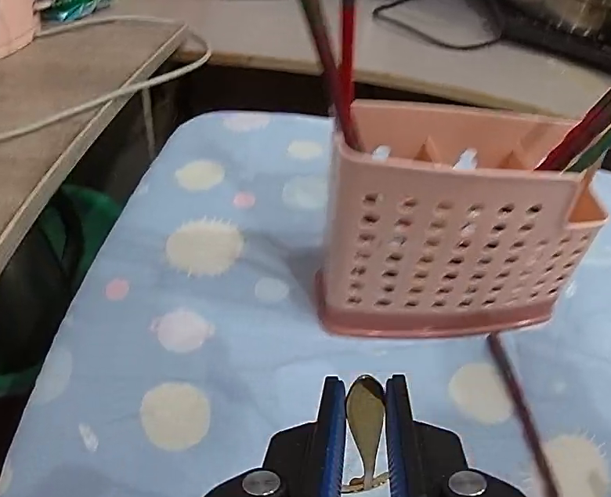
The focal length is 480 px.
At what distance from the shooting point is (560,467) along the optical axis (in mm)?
256

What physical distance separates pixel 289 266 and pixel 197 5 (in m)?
0.51

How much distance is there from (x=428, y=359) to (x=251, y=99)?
0.46 meters

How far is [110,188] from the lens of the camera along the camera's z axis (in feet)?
2.20

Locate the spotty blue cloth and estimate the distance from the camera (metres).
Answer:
(222, 319), 0.330 metres

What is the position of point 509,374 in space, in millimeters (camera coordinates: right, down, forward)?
(141, 88, 306)

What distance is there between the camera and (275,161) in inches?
18.14

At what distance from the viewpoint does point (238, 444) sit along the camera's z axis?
0.878ft

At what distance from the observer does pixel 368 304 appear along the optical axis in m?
0.31

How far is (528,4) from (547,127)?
1.778 ft

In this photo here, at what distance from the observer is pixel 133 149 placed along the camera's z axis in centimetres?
63.7

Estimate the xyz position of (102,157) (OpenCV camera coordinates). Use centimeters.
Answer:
(-29.3, -13.0, 64.0)

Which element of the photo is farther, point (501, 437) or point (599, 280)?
point (599, 280)

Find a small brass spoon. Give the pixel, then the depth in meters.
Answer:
[365,422], 0.121 meters

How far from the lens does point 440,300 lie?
0.994ft

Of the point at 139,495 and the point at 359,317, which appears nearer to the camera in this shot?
the point at 139,495

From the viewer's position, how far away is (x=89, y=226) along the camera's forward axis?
629 mm

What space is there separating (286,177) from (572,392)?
30.6 cm

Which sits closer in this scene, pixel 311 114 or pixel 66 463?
pixel 66 463
